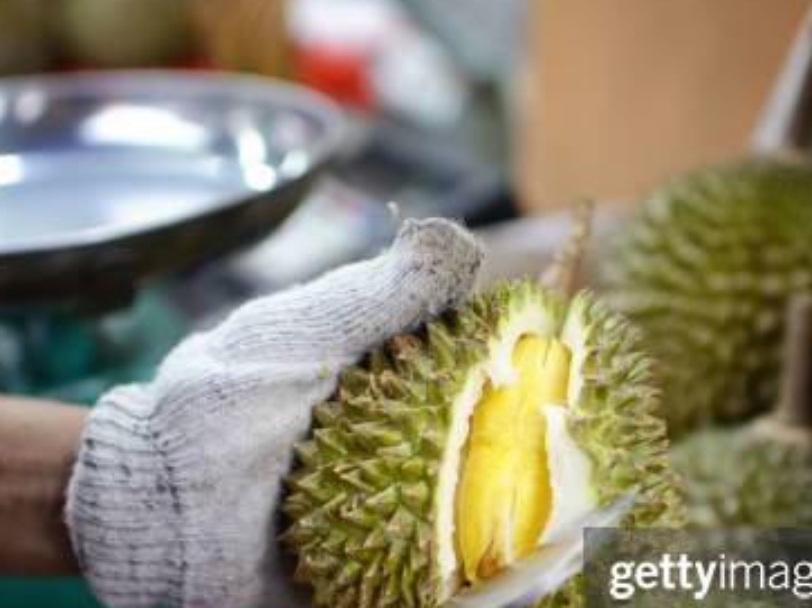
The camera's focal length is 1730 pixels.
- range the white knit glove seen at [236, 436] to the yellow durian flesh seen at [510, 461]: 0.12 meters
- range the durian husk seen at [398, 487] to the spot at pixel [173, 447]: 0.12 meters
- range the spot at pixel [191, 492] to the spot at pixel [806, 245]: 0.46 meters
- the yellow durian flesh range from camera: 0.72 meters
- the white knit glove depth value: 0.75 meters
